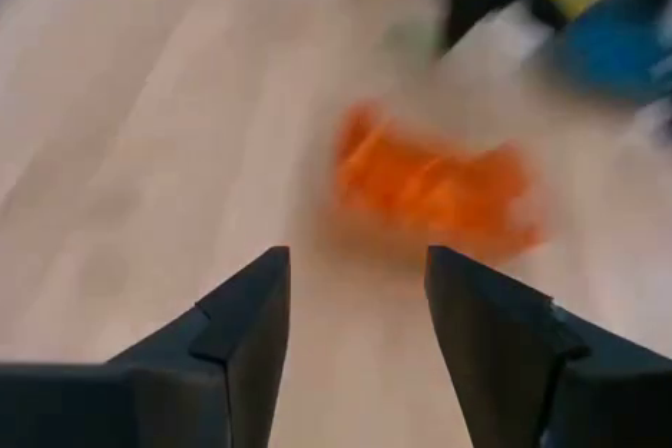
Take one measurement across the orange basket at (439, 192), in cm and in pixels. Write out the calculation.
Real size ~ 16.3 cm
Opposite edges: (339, 156), (538, 215)
Apparent size = sqrt((538 - 339)**2 + (215 - 156)**2) = 208 px
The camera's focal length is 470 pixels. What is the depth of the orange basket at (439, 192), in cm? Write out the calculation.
Depth = focal length * real size / apparent size = 470 * 16.3 / 208 = 36.8 cm
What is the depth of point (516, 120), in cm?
46.3
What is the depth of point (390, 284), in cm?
33.2
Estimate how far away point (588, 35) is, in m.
0.53
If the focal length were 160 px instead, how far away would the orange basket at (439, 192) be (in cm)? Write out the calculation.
Depth = focal length * real size / apparent size = 160 * 16.3 / 208 = 12.5 cm
